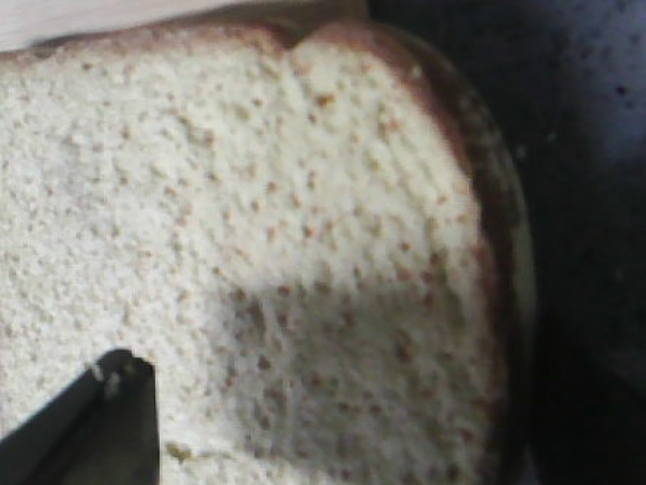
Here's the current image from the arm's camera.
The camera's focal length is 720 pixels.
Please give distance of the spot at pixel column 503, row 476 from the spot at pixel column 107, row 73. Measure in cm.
The distance is about 10.4 cm.
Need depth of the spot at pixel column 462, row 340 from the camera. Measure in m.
The camera is 0.109 m from the spot at pixel column 462, row 340.
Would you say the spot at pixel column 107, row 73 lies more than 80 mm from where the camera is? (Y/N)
Y.
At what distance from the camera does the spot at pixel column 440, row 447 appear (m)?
0.115 m or so.
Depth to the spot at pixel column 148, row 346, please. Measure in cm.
It's roughly 15.2 cm from the lens.
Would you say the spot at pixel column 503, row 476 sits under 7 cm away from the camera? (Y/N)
N.
